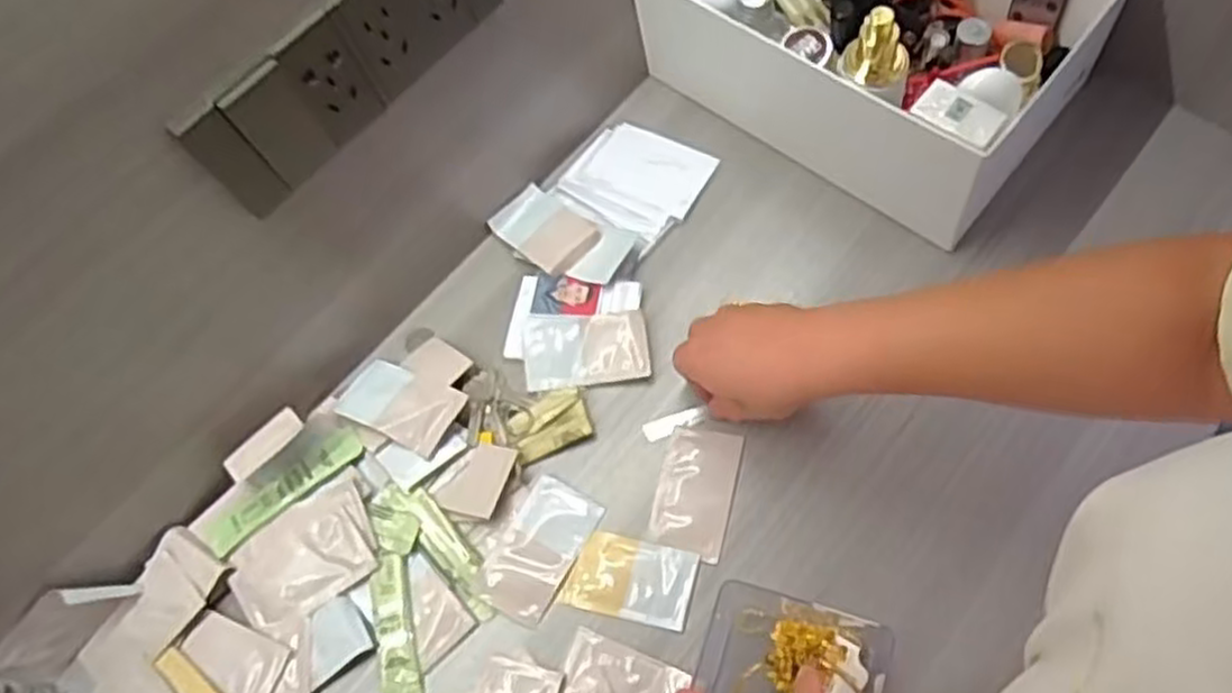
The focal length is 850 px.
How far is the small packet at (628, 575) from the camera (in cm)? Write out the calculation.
Endpoints: (572, 566), (692, 596)
True span ≈ 7.9 cm
Span in the image = √((692 - 572)² + (596 - 566)²) = 124 px
Depth = focal length × true span / span in the image = 850 × 7.9 / 124 = 54.2 cm
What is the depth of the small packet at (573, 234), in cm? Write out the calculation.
Endpoints: (502, 208), (618, 273)
True span ≈ 10.1 cm
Span in the image = √((618 - 502)² + (273 - 208)²) = 133 px
Depth = focal length × true span / span in the image = 850 × 10.1 / 133 = 64.5 cm
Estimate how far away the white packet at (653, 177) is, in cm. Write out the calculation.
Endpoints: (594, 146), (703, 189)
True span ≈ 9.3 cm
Span in the image = √((703 - 594)² + (189 - 146)²) = 117 px
Depth = focal length × true span / span in the image = 850 × 9.3 / 117 = 67.6 cm
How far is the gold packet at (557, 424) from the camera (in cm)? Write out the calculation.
Endpoints: (511, 440), (588, 410)
True span ≈ 5.7 cm
Span in the image = √((588 - 511)² + (440 - 410)²) = 83 px
Depth = focal length × true span / span in the image = 850 × 5.7 / 83 = 58.4 cm
